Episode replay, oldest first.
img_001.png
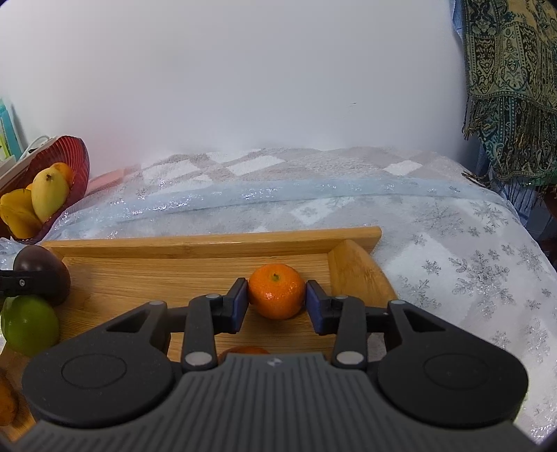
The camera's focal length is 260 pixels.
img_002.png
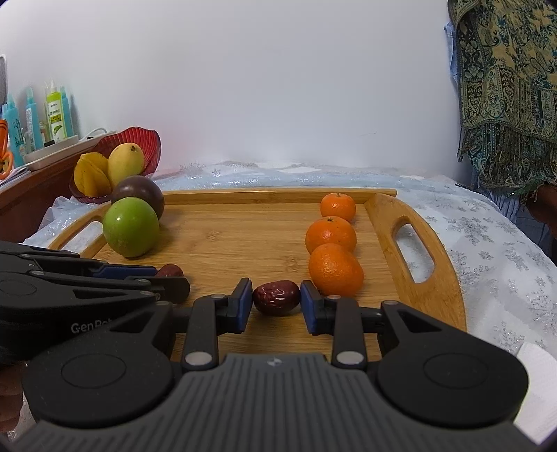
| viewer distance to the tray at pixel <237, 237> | 261 mm |
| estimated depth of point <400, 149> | 582 mm |
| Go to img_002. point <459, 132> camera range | 527 mm |
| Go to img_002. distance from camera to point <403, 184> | 404 mm |
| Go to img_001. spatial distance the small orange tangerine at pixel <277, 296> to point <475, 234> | 230 mm |
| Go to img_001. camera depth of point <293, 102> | 442 mm |
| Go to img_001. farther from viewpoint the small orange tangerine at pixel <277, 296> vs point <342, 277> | Point <342, 277> |
